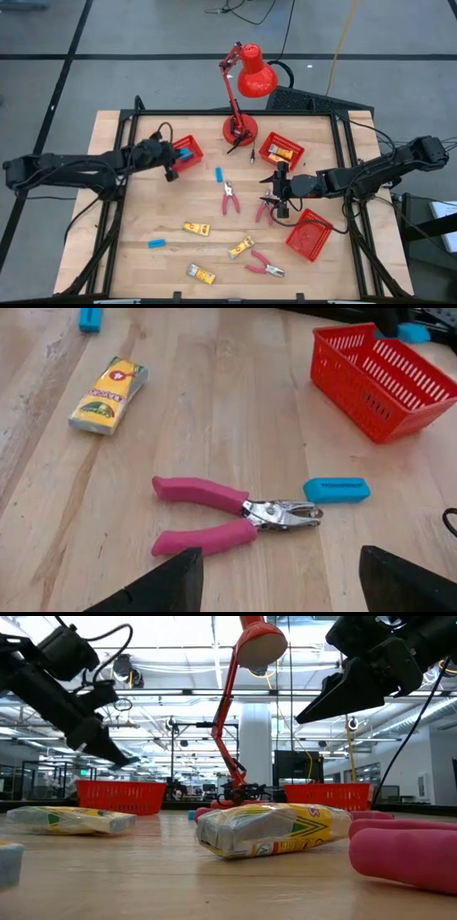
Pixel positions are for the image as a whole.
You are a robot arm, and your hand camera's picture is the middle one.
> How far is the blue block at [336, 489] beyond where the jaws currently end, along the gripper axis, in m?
0.191 m.
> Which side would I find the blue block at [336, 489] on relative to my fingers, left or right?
Right.
